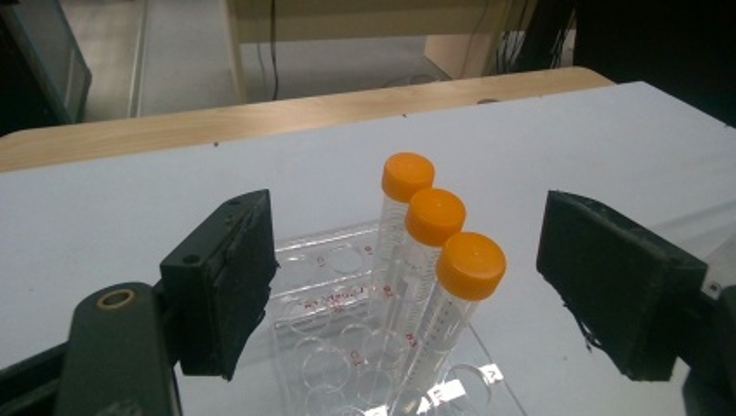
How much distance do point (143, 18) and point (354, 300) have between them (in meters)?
2.960

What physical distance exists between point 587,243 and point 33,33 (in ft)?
5.291

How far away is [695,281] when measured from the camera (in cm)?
6.6

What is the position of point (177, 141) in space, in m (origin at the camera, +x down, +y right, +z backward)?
(-0.069, -0.194, -0.383)

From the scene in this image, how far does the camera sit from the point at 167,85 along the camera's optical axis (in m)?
1.821

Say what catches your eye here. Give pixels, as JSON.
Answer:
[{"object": "transparent plastic tube rack", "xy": [330, 293]}]

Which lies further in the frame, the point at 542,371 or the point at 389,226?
the point at 542,371

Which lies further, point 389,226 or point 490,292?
point 389,226

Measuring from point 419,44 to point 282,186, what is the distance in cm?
243.7

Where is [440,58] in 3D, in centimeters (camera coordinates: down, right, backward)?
(-88.3, 42.3, -220.3)

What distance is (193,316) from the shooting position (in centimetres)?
6.6

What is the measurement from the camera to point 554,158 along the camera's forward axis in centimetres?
38.4

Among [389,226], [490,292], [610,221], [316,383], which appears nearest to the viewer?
[610,221]

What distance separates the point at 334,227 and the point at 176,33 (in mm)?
2569

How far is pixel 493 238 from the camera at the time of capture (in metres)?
0.296

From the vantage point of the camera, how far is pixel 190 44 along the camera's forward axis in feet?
7.245

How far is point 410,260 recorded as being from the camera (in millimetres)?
148

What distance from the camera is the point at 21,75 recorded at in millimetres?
1042
